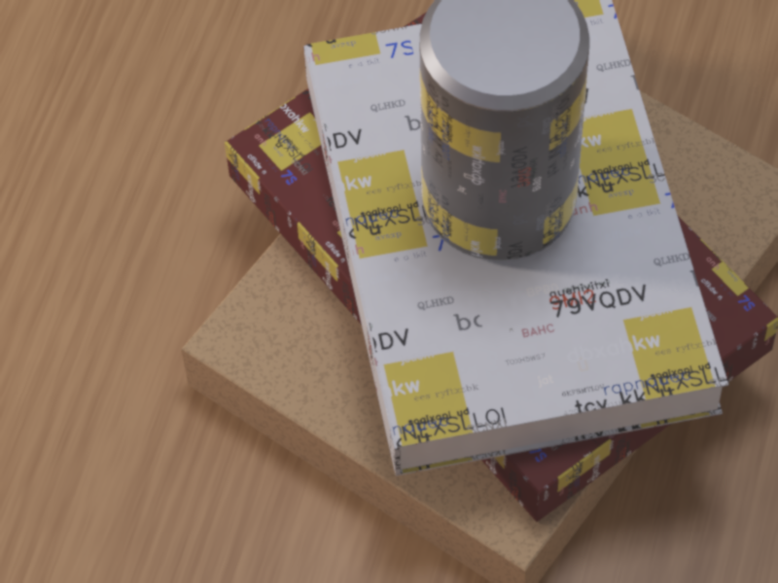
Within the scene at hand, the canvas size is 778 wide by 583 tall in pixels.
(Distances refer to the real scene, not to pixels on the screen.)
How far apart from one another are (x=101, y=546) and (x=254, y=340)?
11.2cm

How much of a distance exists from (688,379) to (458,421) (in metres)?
0.10

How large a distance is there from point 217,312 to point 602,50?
0.21 m

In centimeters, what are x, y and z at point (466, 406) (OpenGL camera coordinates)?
(3.2, -4.7, -103.1)

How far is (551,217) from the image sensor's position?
104.3cm

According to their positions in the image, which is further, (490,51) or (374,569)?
(374,569)

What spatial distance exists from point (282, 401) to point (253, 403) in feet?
0.06

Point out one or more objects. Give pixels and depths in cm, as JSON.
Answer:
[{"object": "can", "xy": [502, 121], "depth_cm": 96.8}]

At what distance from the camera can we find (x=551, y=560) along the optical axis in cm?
109.1

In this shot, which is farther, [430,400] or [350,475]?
[350,475]

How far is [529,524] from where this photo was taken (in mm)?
1066

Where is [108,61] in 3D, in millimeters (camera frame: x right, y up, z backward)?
(-137, 112, -1232)

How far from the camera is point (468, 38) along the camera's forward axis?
0.97 meters

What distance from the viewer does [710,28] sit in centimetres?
123.5

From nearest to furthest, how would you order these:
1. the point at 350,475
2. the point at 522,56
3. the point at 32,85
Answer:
the point at 522,56 < the point at 350,475 < the point at 32,85

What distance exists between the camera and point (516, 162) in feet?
3.26

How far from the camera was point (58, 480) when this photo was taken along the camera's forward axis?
3.676 feet

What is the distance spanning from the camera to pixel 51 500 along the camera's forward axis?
111.6 centimetres
